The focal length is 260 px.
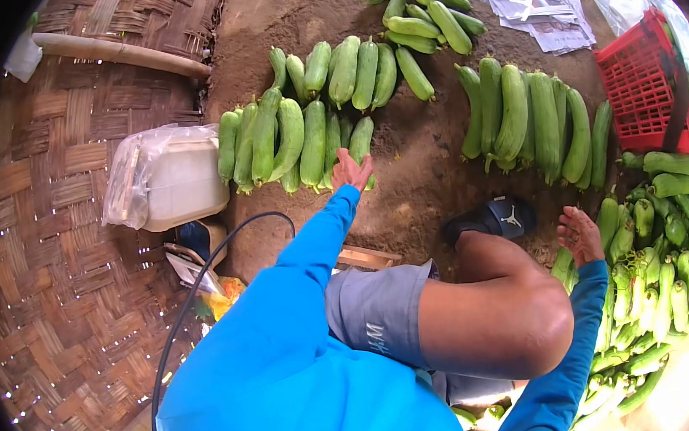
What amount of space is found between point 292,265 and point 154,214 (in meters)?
0.550

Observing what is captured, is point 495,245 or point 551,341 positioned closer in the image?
point 551,341

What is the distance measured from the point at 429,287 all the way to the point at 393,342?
8.0cm

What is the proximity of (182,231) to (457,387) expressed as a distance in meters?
1.069

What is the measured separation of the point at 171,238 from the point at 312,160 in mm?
778

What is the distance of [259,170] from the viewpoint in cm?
55.4

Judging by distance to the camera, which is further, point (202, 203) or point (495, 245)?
point (202, 203)

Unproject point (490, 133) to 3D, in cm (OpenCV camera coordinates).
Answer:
(32.3, -19.2, 49.5)

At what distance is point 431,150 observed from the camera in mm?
634

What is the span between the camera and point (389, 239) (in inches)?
28.18

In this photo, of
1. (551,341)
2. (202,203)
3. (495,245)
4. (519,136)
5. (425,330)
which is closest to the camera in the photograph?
(551,341)

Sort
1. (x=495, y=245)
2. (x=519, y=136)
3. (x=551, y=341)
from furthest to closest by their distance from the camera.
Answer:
(x=519, y=136) > (x=495, y=245) > (x=551, y=341)

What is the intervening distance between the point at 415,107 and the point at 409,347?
58.5 cm

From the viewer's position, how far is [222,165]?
28.80 inches

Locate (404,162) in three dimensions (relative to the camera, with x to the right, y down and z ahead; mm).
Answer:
(158, -142, 666)

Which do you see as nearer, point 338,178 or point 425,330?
point 425,330

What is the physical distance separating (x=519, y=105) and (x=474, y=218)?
0.940 ft

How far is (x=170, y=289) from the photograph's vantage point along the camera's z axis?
3.050ft

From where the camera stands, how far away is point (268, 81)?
2.582 ft

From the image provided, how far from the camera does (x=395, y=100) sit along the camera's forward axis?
0.640m

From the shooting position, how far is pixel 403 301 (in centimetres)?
29.9

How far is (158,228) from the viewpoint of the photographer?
2.069 feet

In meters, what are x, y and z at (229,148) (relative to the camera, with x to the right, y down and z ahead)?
(-0.354, -0.211, 0.723)
